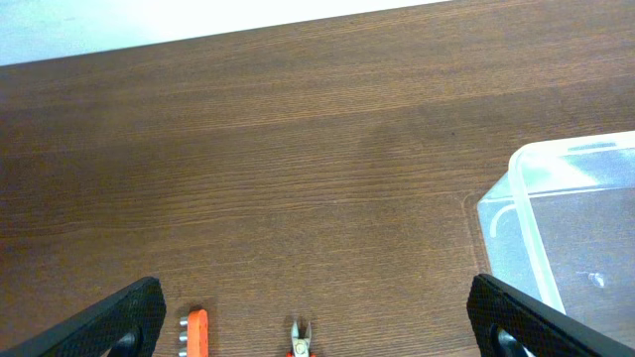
the container located at (557, 209) sideways distance from gripper - Right by 22.3 cm.
the container located at (557, 209) along-axis offset from the fingertips - 18.4 cm.
